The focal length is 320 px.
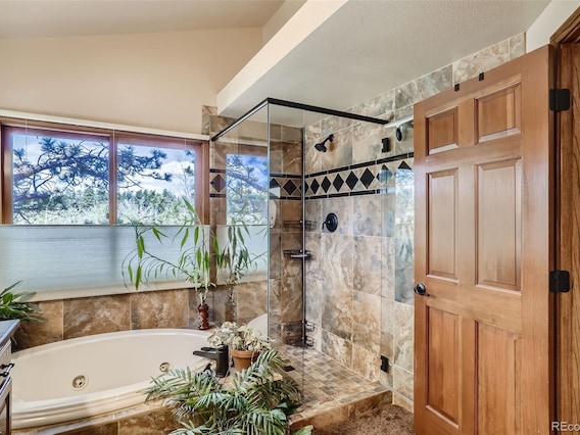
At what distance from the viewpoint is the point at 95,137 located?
2.67 m

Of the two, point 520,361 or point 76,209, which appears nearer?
point 520,361

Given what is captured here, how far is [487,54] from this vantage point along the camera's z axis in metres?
1.78

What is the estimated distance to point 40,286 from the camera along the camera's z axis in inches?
97.1

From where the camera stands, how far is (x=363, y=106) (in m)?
2.67

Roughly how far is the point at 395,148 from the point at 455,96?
0.65 m

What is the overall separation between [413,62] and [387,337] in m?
1.88

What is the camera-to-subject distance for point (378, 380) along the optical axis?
2.40m

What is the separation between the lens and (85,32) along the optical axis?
2531 mm

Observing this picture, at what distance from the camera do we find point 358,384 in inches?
93.4

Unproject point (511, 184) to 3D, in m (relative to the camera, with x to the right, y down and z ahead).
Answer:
(1.00, -0.15, 1.45)

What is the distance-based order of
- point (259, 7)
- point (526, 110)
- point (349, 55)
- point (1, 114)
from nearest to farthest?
point (526, 110) < point (349, 55) < point (1, 114) < point (259, 7)

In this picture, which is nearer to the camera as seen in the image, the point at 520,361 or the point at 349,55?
the point at 520,361

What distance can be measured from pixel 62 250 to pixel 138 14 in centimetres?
194

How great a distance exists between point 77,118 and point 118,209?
0.78m

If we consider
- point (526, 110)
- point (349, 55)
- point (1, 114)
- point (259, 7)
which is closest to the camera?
point (526, 110)

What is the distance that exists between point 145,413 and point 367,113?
2501 millimetres

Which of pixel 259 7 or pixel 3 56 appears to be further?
pixel 259 7

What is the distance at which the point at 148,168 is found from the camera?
2854mm

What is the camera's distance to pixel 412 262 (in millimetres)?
2165

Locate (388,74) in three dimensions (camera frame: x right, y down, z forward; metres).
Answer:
(0.66, -0.95, 2.13)

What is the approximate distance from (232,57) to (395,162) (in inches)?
78.8

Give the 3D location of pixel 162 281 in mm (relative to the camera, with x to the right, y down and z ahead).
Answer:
(-1150, 578, 2906)
